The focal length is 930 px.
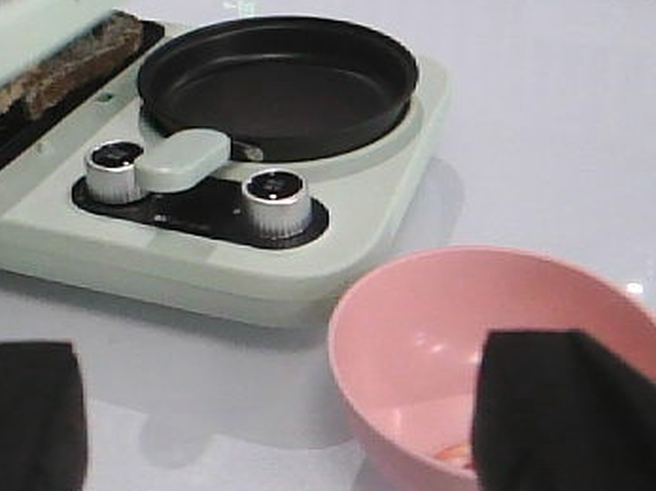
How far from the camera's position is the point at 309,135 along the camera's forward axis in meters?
0.473

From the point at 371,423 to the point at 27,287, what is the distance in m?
0.237

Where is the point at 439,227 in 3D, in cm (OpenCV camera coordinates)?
(6.4, -1.1, 54.2)

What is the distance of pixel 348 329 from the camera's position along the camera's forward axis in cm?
38.5

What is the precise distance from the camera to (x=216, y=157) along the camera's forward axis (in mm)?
424

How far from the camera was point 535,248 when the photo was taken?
526mm

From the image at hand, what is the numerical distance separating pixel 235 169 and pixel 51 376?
38.5 cm

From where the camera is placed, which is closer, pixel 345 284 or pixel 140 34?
pixel 345 284

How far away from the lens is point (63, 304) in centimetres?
48.0

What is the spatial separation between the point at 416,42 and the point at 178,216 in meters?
0.383

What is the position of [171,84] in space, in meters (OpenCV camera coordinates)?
(-0.096, -0.098, 0.556)

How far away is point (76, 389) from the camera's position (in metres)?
0.098

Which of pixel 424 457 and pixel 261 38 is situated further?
pixel 261 38

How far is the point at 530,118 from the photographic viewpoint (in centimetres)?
65.1

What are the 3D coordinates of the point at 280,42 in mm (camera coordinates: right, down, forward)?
(-30, -132, 594)

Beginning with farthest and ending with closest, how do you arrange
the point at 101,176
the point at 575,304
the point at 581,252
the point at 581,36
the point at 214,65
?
the point at 581,36 > the point at 214,65 > the point at 581,252 > the point at 101,176 > the point at 575,304

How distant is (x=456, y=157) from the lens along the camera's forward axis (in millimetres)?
607

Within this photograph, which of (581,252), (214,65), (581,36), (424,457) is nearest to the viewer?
(424,457)

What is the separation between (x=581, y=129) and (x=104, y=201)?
0.343 metres

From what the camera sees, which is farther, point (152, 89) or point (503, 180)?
point (503, 180)

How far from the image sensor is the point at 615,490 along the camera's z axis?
8.1 cm

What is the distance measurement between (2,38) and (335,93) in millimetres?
202

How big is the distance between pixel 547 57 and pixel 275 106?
0.940ft
